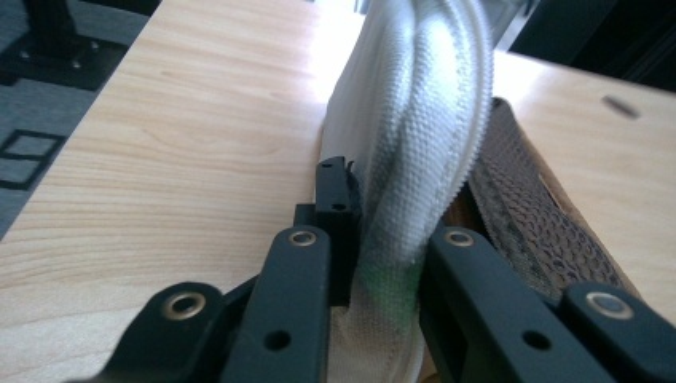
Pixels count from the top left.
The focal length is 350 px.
(1) Quick one: depth of the surface at <399, 104>, in cm? Just the number.
Solution: 8.3
(2) From this vantage point, how far off is the surface at <69, 117>, in cm? Just the number.
Solution: 99.7
(3) How far back from the lens is the surface at <459, 94>, in cm? Just the number.
Solution: 8.4
(4) At what distance from the camera does the surface at <185, 104> appear, in cm? Just the number.
Solution: 22.6
(5) what depth is the surface at <142, 128> at
Report lengths in cm. Just the number.
Solution: 20.2
(6) please estimate depth for the surface at <380, 315>
Report lengths in cm. Just the number.
Solution: 8.7
(7) Is the surface at <654, 206> less than 21 cm out from the lens? (yes/no)
Solution: No
